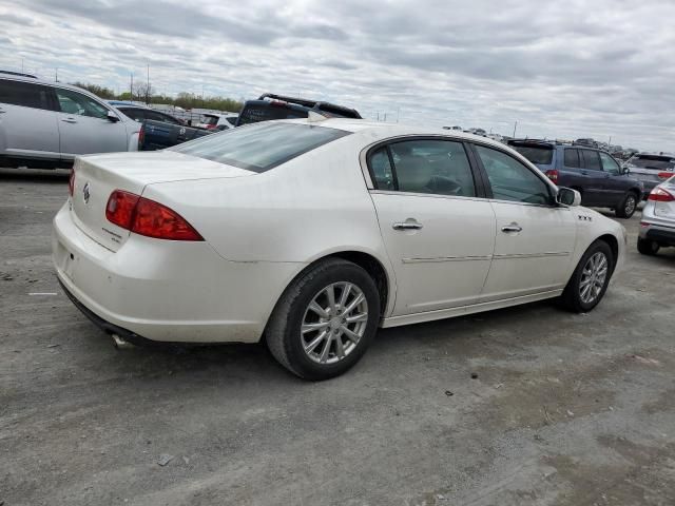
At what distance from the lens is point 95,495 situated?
7.62 feet

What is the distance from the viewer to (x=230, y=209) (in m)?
2.91

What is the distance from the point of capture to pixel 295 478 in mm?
2562

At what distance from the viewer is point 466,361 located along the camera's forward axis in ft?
13.3

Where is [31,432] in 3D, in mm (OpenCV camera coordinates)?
(-1432, 841, 2684)

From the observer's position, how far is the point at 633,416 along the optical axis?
3496mm

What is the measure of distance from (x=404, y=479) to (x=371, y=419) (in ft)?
1.74

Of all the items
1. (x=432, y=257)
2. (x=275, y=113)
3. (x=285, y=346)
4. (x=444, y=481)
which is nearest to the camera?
(x=444, y=481)

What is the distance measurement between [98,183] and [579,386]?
10.8ft

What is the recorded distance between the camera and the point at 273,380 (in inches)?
136

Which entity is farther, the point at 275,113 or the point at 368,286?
the point at 275,113

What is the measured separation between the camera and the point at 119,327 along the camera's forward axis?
2883mm

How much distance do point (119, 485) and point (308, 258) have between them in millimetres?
1414

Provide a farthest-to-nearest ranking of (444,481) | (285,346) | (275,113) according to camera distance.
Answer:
(275,113) → (285,346) → (444,481)

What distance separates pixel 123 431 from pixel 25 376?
2.71 ft

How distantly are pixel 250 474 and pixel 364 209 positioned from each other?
63.9 inches

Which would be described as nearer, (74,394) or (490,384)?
(74,394)

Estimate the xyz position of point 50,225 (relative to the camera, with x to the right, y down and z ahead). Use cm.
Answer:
(-341, -33, 682)

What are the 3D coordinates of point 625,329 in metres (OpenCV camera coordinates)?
(2.60, 0.69, 5.18)

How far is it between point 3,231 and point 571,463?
605cm

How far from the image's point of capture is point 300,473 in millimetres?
2596

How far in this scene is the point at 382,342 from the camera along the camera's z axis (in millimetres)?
4270

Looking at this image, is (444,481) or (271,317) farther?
(271,317)
